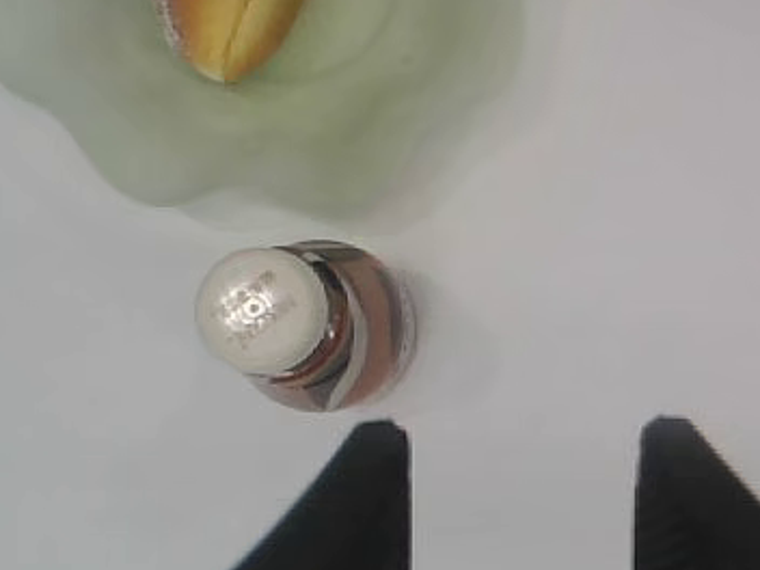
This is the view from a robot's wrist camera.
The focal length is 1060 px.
am i left of the bottle
No.
In the approach direction, what's the distance between the fingertips and the bottle, in centimetres?
14.1
